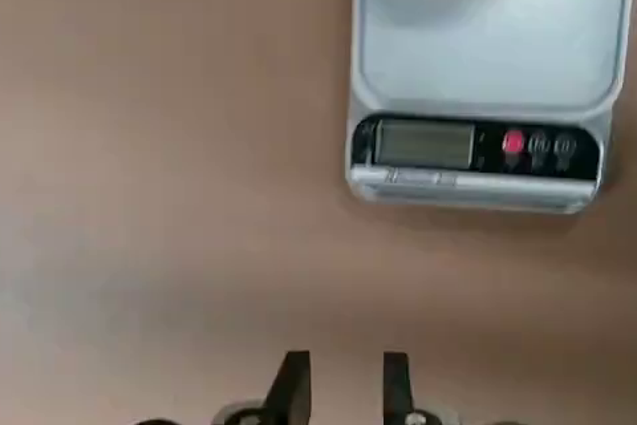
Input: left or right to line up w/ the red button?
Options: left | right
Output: right
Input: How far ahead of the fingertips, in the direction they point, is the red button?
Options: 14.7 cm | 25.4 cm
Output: 14.7 cm
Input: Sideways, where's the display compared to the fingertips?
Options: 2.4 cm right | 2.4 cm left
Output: 2.4 cm right
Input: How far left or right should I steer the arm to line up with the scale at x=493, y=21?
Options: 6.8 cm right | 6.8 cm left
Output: 6.8 cm right
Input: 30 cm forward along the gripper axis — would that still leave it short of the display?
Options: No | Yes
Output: No
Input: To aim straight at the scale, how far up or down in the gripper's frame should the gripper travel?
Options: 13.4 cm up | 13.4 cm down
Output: 13.4 cm up
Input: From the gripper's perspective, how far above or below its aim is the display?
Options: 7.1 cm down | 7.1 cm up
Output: 7.1 cm up
